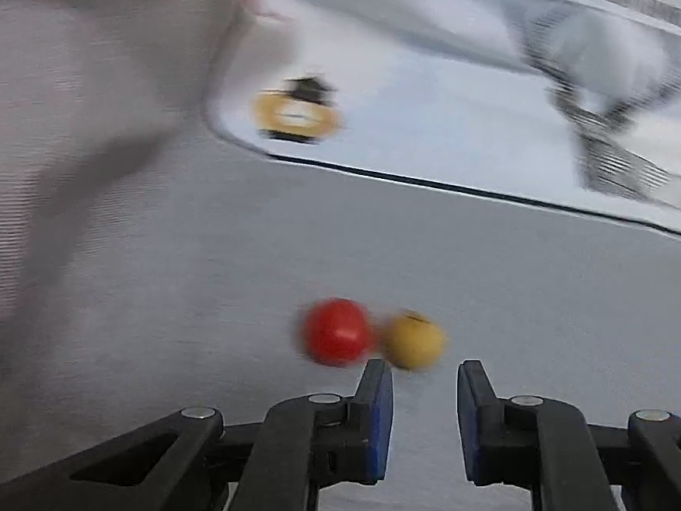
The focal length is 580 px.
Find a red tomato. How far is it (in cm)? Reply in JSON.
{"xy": [337, 326], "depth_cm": 25.9}
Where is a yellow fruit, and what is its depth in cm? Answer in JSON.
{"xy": [414, 344], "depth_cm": 26.9}
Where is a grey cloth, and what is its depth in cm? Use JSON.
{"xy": [52, 263], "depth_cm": 19.4}
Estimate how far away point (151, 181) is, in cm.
27.9
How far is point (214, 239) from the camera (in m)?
0.296
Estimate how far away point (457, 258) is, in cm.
33.9
